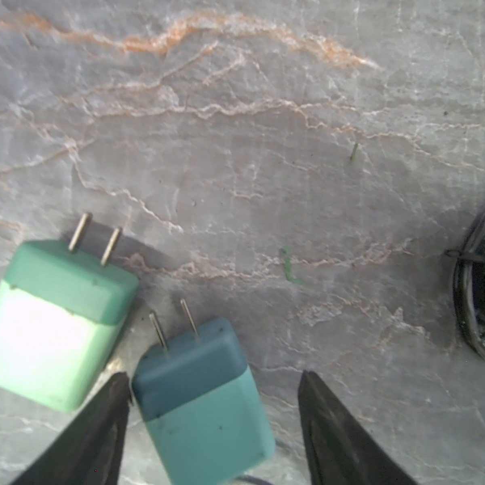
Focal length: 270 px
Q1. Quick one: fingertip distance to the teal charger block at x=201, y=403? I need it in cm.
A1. 0.6 cm

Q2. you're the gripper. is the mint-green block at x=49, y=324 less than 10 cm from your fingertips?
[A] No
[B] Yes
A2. [B]

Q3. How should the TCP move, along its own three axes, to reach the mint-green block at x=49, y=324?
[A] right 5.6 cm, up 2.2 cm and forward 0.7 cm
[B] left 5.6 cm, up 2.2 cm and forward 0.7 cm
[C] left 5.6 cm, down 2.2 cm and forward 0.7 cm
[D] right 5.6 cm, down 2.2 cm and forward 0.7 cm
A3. [B]

